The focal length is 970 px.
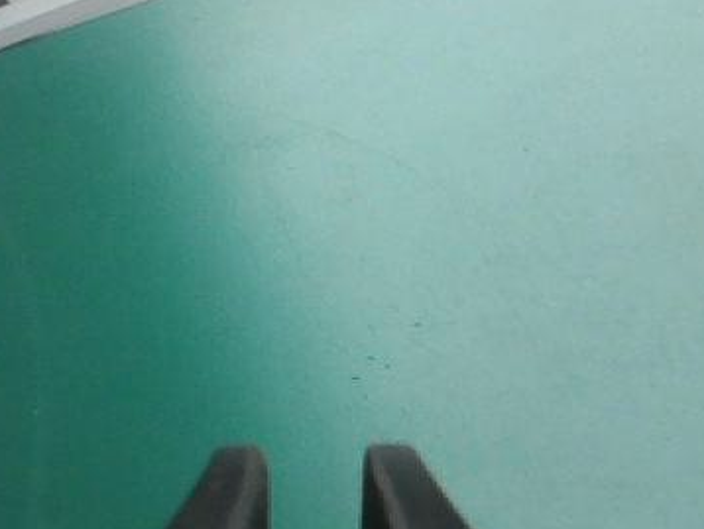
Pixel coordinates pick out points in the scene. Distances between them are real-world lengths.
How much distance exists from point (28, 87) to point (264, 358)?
34.5 centimetres

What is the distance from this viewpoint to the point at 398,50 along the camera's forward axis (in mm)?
646

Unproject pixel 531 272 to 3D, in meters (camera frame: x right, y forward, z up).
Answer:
(0.090, 0.493, -0.004)

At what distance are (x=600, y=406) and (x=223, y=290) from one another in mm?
207

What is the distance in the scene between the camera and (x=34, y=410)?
49.2cm

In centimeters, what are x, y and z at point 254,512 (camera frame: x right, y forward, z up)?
(-1.0, 9.9, -2.5)

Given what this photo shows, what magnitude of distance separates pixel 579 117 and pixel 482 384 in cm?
19.4

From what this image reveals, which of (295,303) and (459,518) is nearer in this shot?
(459,518)

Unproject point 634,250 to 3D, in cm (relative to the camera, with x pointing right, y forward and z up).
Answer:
(14.0, 49.0, 0.7)

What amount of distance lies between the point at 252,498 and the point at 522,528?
32.0 cm

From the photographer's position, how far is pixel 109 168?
24.40 inches

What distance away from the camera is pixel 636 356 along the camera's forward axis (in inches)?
17.56

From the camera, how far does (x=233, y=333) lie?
0.502m

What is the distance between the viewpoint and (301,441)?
0.447m

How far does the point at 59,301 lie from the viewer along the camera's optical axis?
543 millimetres

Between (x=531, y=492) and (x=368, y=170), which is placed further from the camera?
(x=368, y=170)

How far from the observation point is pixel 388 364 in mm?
469

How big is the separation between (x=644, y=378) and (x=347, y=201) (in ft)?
0.645

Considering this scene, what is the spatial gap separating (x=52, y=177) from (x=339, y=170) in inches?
7.61

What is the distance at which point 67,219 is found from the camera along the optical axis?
59.3cm

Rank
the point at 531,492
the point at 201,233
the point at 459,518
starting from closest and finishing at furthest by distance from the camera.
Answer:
the point at 459,518, the point at 531,492, the point at 201,233

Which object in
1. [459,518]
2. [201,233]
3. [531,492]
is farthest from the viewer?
[201,233]

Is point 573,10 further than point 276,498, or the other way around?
point 573,10
